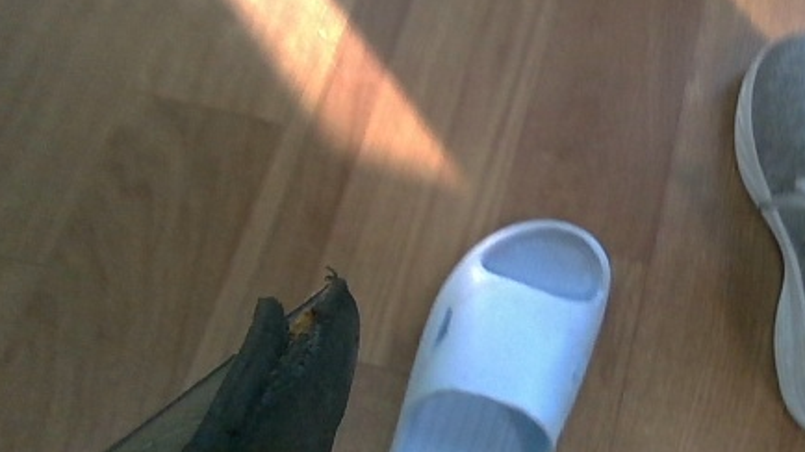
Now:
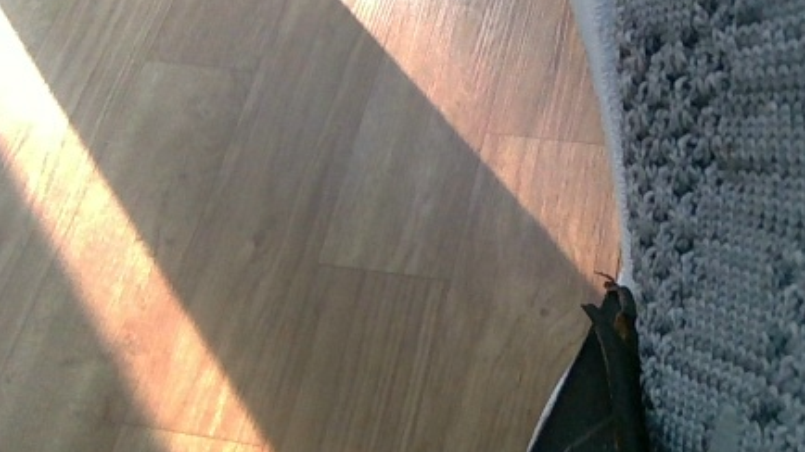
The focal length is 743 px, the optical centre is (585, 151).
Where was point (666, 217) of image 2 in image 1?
moved
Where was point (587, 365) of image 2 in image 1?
on the gripper
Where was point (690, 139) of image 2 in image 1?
moved
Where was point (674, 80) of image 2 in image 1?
moved
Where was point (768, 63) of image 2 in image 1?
moved
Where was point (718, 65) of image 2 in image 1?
moved
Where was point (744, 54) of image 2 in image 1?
moved
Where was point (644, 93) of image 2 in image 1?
moved
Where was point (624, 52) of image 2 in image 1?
moved
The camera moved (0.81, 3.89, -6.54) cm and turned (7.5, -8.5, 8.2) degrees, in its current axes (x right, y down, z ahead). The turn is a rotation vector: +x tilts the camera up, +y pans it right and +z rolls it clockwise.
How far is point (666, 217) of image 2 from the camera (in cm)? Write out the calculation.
Match in image 1: it moved, so can't triangulate
Depth ≈ 8.2 cm
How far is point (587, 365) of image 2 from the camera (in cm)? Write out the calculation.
Match in image 1: it moves with the camera, so can't triangulate
Depth ≈ 8.2 cm
